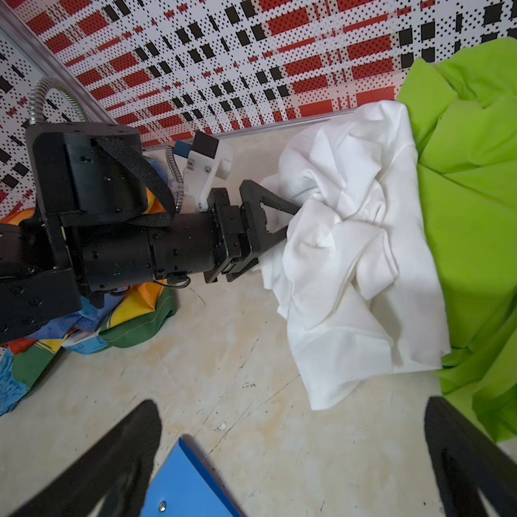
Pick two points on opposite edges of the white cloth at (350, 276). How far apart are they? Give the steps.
Actual size: about 23.2 cm
Opposite edges: (323, 123), (369, 377)
Size in the image = sqrt((369 - 323)^2 + (377 - 123)^2) = 258 px
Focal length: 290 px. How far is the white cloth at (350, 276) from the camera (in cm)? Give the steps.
Depth = focal length * actual size / size in the image = 290 * 23.2 / 258 = 26.1 cm
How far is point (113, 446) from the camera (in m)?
0.077
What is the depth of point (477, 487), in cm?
7.0
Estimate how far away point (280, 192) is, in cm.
31.8
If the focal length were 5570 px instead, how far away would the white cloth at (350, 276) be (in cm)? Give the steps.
Depth = focal length * actual size / size in the image = 5570 * 23.2 / 258 = 500.9 cm
